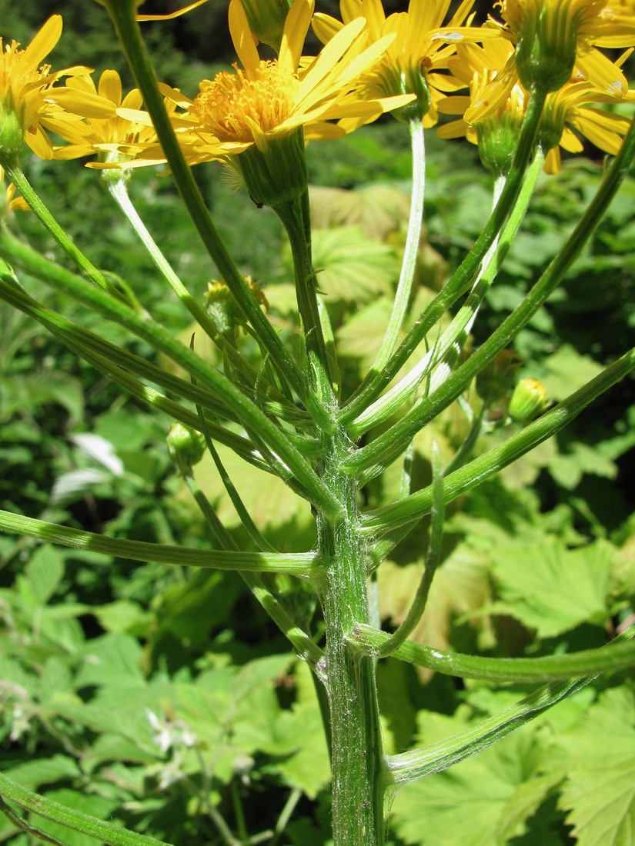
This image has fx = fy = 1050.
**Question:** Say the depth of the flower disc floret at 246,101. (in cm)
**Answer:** About 13.0 centimetres.

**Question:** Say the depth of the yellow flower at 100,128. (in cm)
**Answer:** About 15.0 centimetres.

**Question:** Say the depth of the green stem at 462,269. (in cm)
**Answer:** About 12.7 centimetres.

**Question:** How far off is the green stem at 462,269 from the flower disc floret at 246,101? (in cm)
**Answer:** About 3.4 centimetres.

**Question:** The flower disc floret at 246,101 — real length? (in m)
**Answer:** About 0.014 metres.

